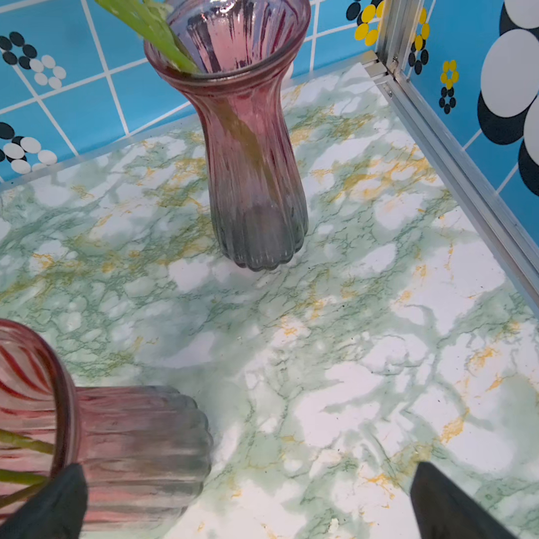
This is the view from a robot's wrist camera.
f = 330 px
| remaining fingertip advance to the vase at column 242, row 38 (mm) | 213 |
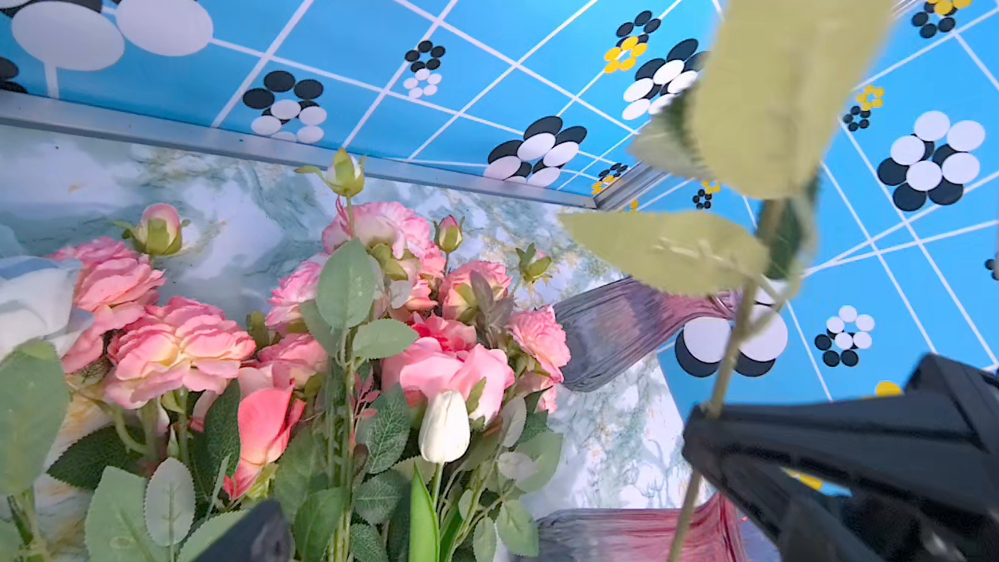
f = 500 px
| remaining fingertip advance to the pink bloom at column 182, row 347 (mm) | 167 |
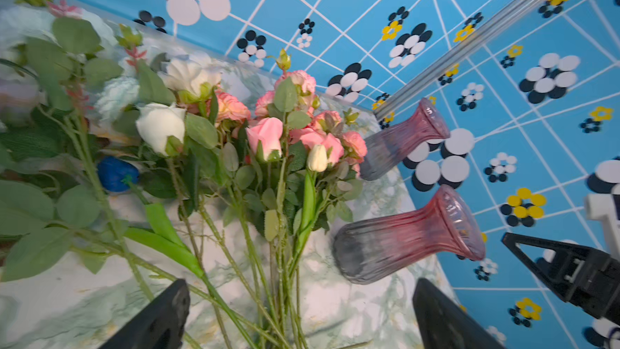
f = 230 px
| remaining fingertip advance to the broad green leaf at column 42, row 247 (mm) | 76 |
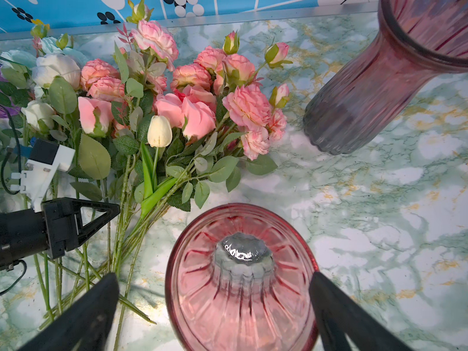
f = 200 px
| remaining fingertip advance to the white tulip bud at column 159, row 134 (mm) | 210 |
